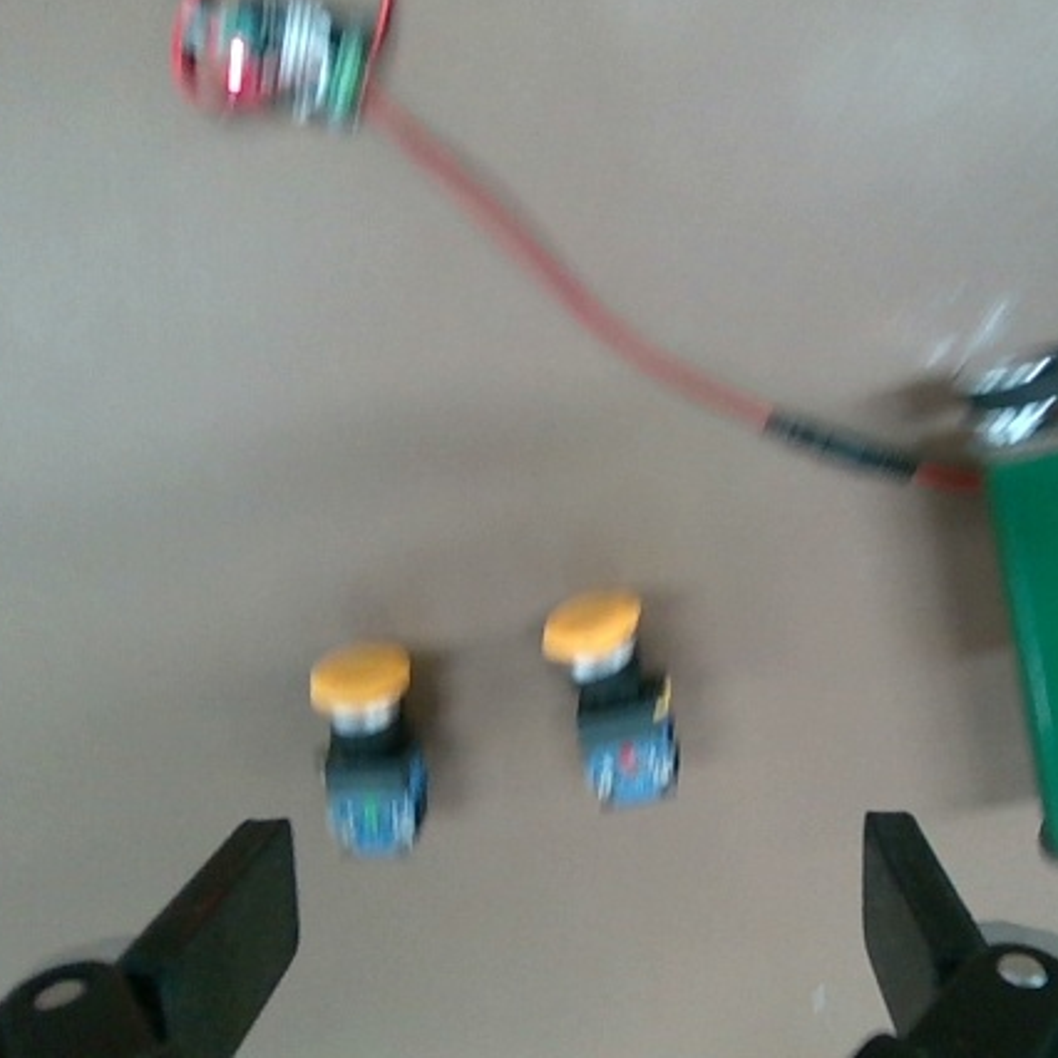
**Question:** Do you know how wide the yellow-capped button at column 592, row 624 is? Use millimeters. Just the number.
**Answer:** 37

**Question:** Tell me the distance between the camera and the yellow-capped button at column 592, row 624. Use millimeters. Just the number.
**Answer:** 373

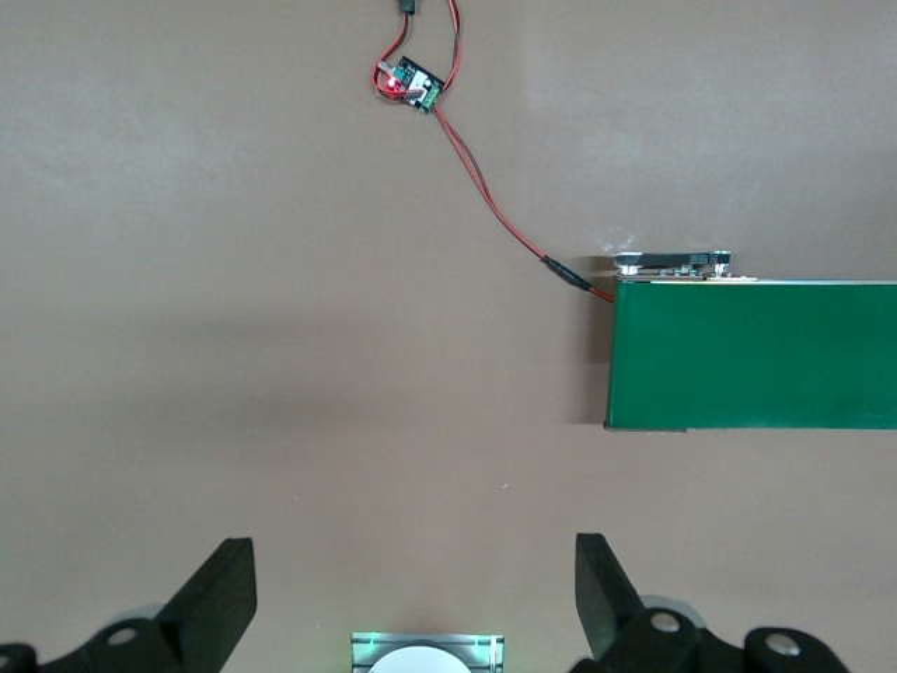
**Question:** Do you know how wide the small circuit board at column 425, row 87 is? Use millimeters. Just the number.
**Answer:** 33

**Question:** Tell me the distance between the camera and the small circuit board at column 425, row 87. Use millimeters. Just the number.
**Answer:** 533

